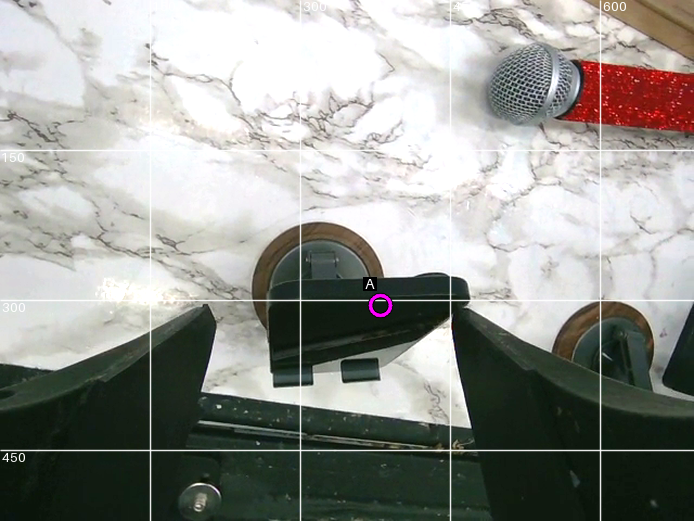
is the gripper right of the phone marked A No
